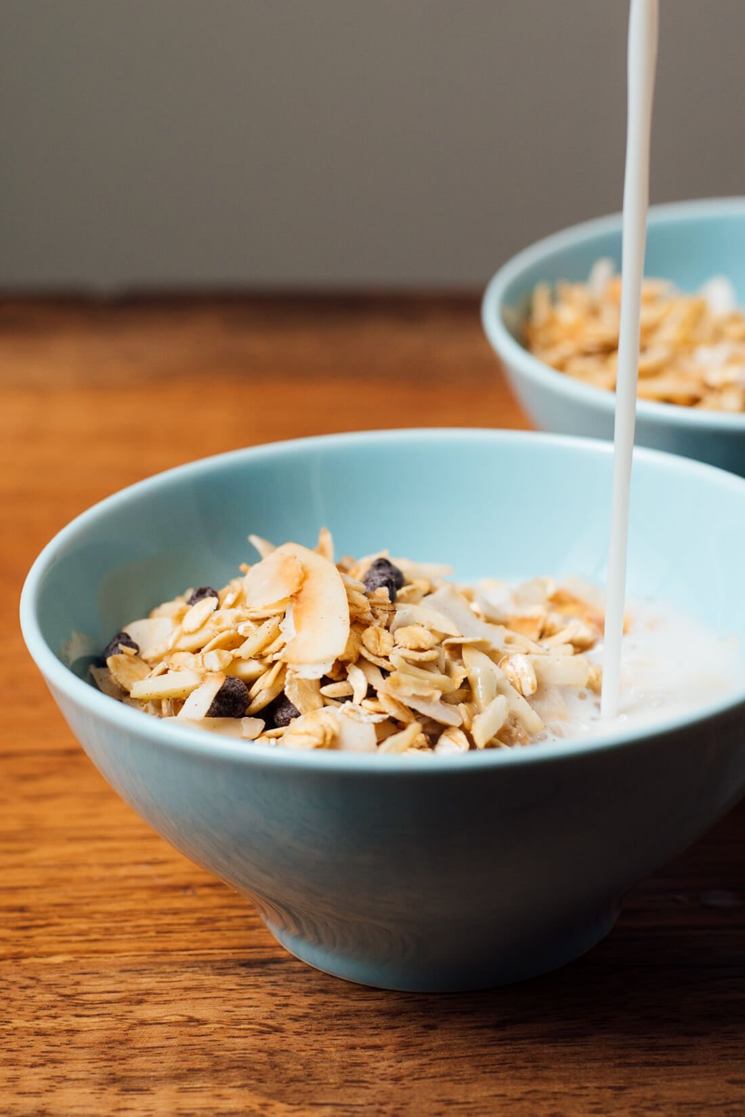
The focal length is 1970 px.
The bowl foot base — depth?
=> The image puts the bowl foot base at a depth of 346 millimetres.
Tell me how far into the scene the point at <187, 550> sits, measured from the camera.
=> From where the picture was taken, the point at <187, 550> is about 426 millimetres away.
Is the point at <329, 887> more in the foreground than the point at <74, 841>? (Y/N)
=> Y
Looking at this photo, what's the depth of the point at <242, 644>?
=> The point at <242, 644> has a depth from the camera of 368 millimetres.
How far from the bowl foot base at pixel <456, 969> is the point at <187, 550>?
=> Taking depth into account, the point at <187, 550> and the bowl foot base at pixel <456, 969> are 122 millimetres apart.
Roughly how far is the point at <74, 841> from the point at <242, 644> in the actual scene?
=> The real-world distance between the point at <74, 841> and the point at <242, 644> is approximately 68 millimetres.
